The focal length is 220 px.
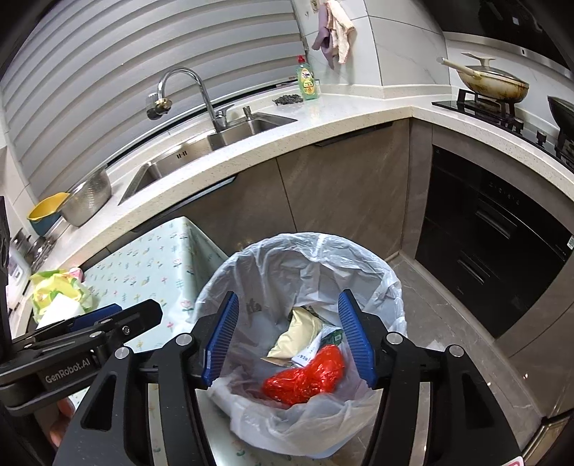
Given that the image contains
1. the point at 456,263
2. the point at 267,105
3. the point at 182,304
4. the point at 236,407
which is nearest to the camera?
the point at 236,407

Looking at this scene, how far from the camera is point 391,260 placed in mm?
1080

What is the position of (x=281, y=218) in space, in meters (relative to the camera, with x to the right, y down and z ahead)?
(-0.020, -0.064, 0.626)

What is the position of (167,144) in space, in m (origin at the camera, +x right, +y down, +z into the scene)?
(-0.537, -0.431, 0.819)

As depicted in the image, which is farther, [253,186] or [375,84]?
[375,84]

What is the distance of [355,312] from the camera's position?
3.69 inches

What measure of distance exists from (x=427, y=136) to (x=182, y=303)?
2.656 ft

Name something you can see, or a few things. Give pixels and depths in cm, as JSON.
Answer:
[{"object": "crumpled red plastic wrapper", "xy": [309, 376], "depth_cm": 29.2}, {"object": "translucent white plastic bag", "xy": [323, 257], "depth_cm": 29.5}, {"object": "brown cabinet doors", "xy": [341, 186], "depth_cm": 65.0}, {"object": "cream-coloured pouch", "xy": [298, 333], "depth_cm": 39.2}]

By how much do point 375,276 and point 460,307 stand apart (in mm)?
871

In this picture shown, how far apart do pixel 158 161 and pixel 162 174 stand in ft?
0.201

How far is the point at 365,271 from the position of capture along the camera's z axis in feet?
0.898

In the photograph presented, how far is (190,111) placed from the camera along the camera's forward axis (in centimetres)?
82.3

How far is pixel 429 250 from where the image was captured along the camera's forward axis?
0.848 metres

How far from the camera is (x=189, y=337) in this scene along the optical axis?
7.4 cm

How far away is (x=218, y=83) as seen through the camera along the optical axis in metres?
0.801

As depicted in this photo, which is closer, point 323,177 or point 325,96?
point 323,177

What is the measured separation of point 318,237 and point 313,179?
34.4 cm

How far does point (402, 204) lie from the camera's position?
84.1cm
